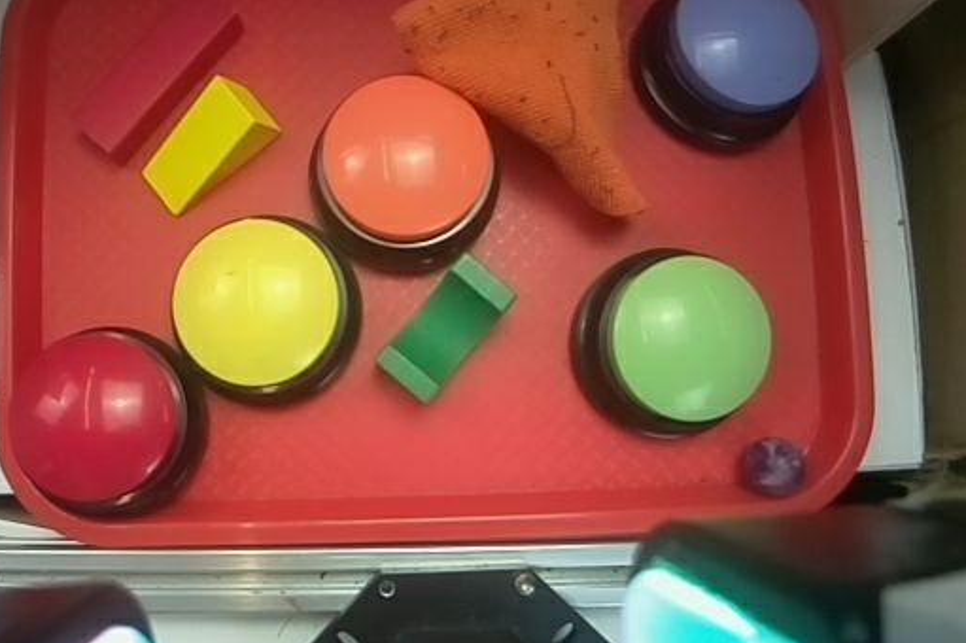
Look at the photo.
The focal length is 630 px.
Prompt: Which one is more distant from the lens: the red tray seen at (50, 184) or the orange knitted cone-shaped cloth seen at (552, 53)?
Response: the red tray

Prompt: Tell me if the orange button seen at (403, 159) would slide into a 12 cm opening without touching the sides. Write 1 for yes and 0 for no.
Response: 1

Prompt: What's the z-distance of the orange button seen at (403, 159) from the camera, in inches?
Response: approx. 10.2 in

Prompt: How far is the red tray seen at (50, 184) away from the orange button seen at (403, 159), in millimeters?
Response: approx. 175 mm

